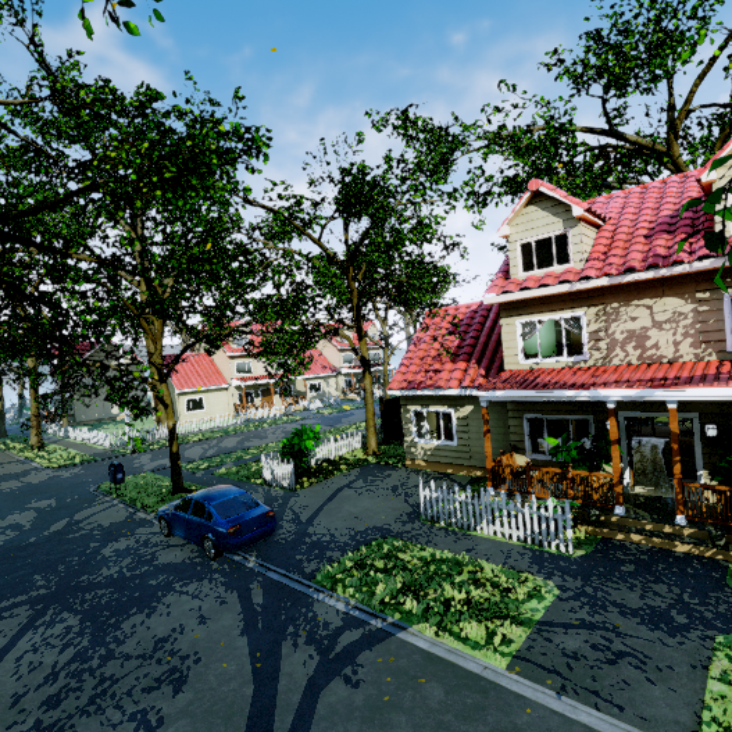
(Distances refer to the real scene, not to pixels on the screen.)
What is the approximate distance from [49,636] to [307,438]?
10164mm

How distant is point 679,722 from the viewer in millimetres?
5795

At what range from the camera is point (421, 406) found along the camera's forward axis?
59.2 ft

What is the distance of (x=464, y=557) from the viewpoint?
1034cm

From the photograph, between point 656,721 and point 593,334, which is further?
point 593,334

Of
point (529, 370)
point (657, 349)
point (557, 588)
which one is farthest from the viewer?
point (529, 370)

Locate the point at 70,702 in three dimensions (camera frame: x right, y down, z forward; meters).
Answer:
(-4.58, 5.20, 6.60)

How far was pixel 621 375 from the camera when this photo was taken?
1159 cm

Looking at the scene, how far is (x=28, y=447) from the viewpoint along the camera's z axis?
112ft

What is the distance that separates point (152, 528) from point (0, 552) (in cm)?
429

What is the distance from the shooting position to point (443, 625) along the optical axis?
26.4ft

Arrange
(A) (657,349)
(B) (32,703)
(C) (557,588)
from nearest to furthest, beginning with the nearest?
(B) (32,703) < (C) (557,588) < (A) (657,349)

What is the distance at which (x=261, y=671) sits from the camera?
23.3 feet

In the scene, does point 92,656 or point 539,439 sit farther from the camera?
point 539,439

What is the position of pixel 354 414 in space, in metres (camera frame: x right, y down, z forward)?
(-1.08, 4.38, 39.65)

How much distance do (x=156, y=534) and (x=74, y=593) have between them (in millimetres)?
3559

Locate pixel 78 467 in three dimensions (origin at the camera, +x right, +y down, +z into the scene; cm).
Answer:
(-1681, 594, 2501)

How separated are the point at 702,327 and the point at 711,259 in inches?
65.2

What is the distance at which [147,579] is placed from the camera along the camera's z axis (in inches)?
413

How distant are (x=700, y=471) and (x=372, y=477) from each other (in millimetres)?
10160

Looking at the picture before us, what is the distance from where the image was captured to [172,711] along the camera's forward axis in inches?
249

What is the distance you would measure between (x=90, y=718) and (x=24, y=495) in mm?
17624

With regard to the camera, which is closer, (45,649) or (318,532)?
(45,649)
